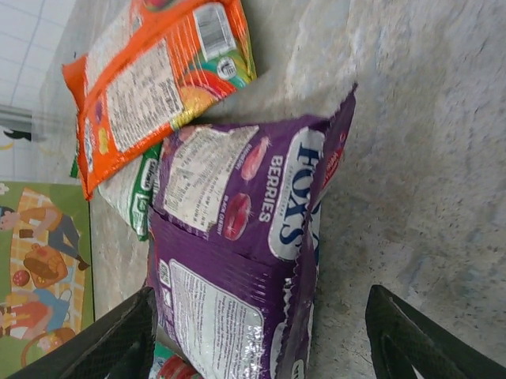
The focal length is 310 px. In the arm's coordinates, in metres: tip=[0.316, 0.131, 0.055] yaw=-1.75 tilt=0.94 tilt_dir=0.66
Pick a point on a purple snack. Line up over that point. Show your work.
Purple snack: pixel (234, 217)
Where the gripper would land: (279, 298)
Offset right in the picture ≈ -0.020 m
Offset up in the picture ≈ 0.027 m
Picture right, in the arm's axes = (cos(yaw), sin(yaw)) = (cos(-1.75), sin(-1.75)) = (-0.178, -0.984)
Picture up, in the arm's axes = (-sin(yaw), cos(yaw)) = (0.984, -0.178)
Move = offset right * picture right + offset up * picture up = -0.020 * (-0.178, -0.984) + 0.027 * (0.984, -0.178) = (0.030, 0.015) m
New position = tip + move = (0.316, 0.131) + (0.030, 0.015) = (0.346, 0.146) m
Length of the move = sqrt(0.030^2 + 0.015^2) = 0.034 m
Lined up before moving (within 0.02 m)? 0.034 >= 0.02, so no
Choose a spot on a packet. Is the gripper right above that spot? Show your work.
Packet: pixel (166, 61)
Where the gripper would land: (279, 298)
Offset right in the picture ≈ -0.086 m
Offset up in the picture ≈ 0.117 m
Picture right, in the arm's axes = (cos(yaw), sin(yaw)) = (cos(-1.75), sin(-1.75)) = (-0.178, -0.984)
Picture up, in the arm's axes = (-sin(yaw), cos(yaw)) = (0.984, -0.178)
Move = offset right * picture right + offset up * picture up = -0.086 * (-0.178, -0.984) + 0.117 * (0.984, -0.178) = (0.130, 0.064) m
New position = tip + move = (0.316, 0.131) + (0.130, 0.064) = (0.446, 0.195) m
Length of the move = sqrt(0.130^2 + 0.064^2) = 0.145 m
Lined up (within 0.02 m)? 0.145 >= 0.02, so no
